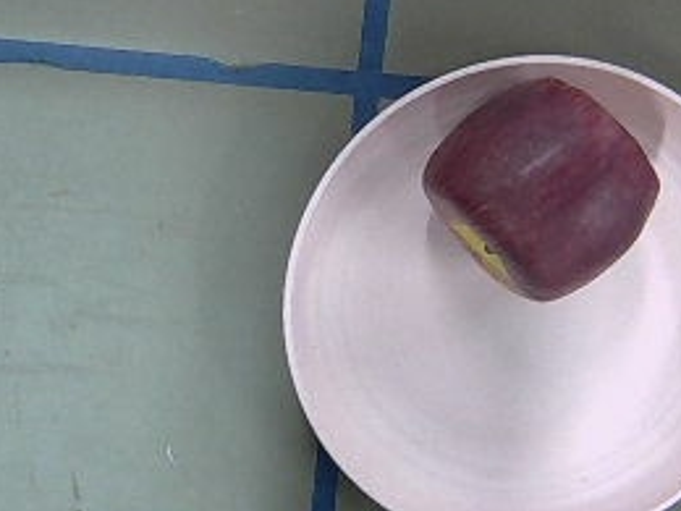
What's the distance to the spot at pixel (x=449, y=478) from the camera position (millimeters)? It's 512 mm away.
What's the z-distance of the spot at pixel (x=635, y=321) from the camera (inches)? 20 in from the camera.
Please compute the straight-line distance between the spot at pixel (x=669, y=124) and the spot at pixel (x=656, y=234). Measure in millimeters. Just about 48 mm.
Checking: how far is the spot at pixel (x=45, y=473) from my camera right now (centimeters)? 51 cm from the camera.
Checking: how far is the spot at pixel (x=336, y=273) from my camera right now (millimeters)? That's 497 mm.
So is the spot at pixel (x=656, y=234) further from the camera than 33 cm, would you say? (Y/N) Y
